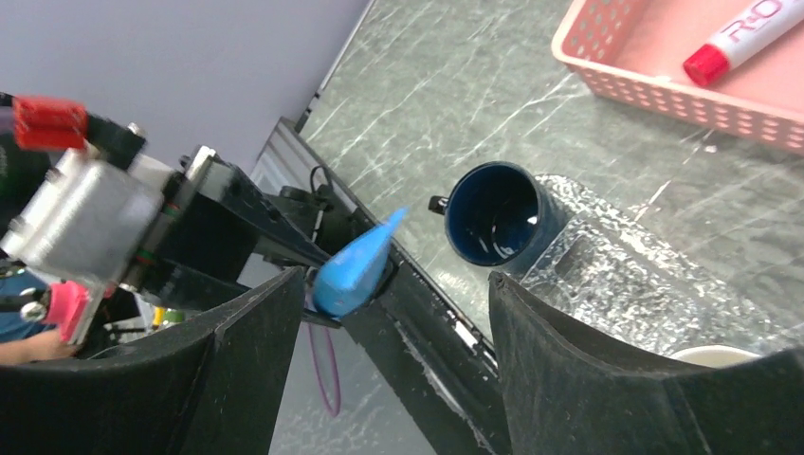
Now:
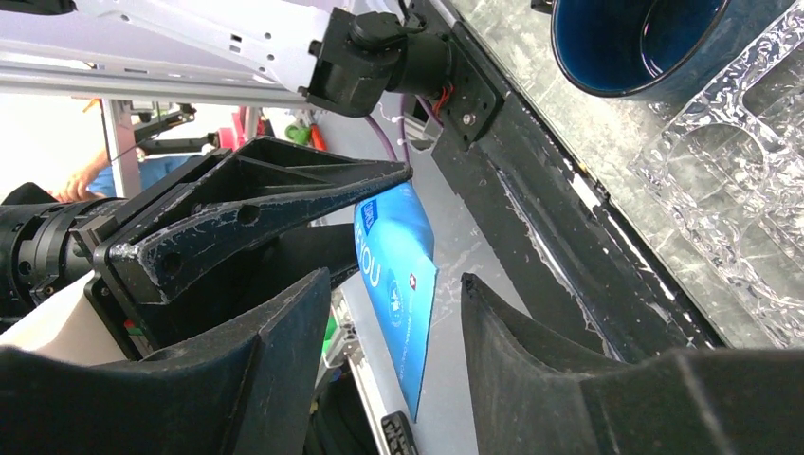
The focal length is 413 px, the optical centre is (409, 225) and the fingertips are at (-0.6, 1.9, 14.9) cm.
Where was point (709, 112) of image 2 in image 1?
[540, 276]
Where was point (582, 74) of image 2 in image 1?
[463, 249]
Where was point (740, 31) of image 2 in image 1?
[546, 236]
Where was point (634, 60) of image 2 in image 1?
[490, 249]
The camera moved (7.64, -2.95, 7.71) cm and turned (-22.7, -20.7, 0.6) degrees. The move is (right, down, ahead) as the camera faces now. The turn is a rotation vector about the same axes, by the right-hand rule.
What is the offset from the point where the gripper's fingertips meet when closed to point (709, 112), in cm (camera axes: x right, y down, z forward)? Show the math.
Match in image 1: (540, 276)
Lens distortion: small, but there's too little parallax to triangulate reliably
Estimated depth ≈ 17.3 cm
Right of the camera ≈ 12.8 cm
Down from the camera ≈ -4.8 cm
Offset = (right, down, depth) - fingertips = (12.8, -4.8, 17.3) - (-0.6, 1.9, 14.9) = (13.4, -6.7, 2.4) cm
Is that point where the fingertips would close? no
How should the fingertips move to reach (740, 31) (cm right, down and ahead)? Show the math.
Match in image 1: (546, 236)
Lens distortion: small, but there's too little parallax to triangulate reliably
Estimated depth ≈ 17.3 cm
Right of the camera ≈ 14.1 cm
Down from the camera ≈ -8.2 cm
Offset = (right, down, depth) - fingertips = (14.1, -8.2, 17.3) - (-0.6, 1.9, 14.9) = (14.7, -10.1, 2.4) cm
Is that point where the fingertips would close? no
